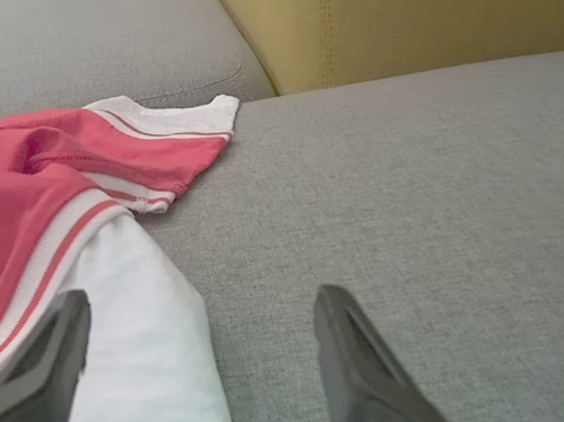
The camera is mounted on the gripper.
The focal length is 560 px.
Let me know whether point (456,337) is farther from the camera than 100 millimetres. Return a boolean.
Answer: True
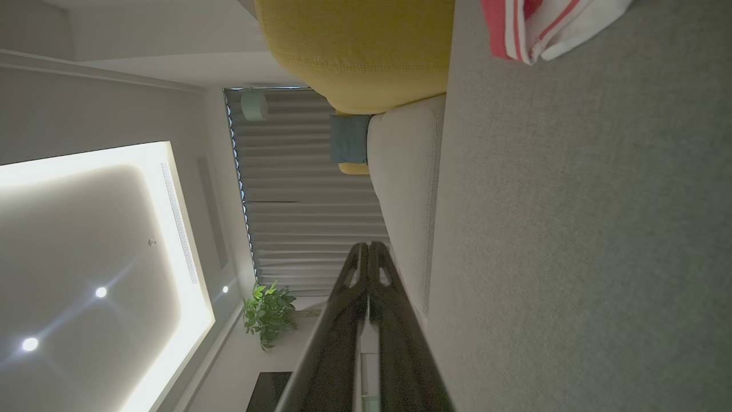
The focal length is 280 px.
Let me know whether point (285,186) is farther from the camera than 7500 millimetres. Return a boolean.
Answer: False
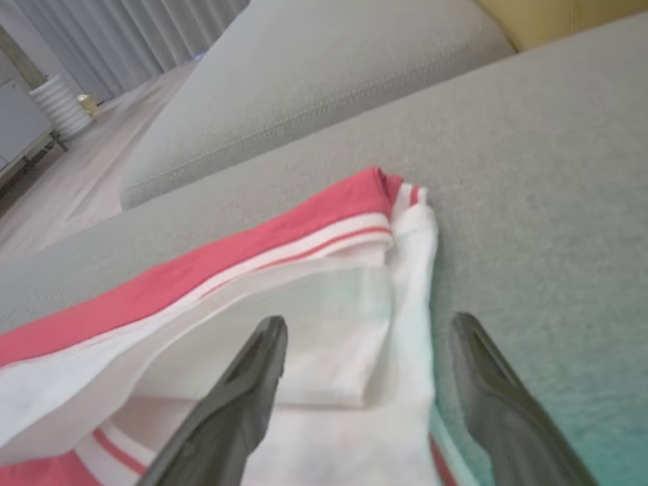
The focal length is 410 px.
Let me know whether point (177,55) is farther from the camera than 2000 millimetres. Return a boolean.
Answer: True
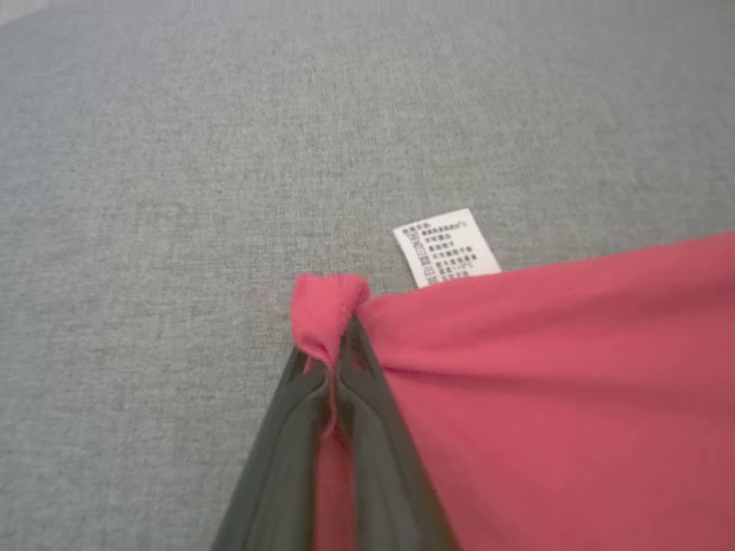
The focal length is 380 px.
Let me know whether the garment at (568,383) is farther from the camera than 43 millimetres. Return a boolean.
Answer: True
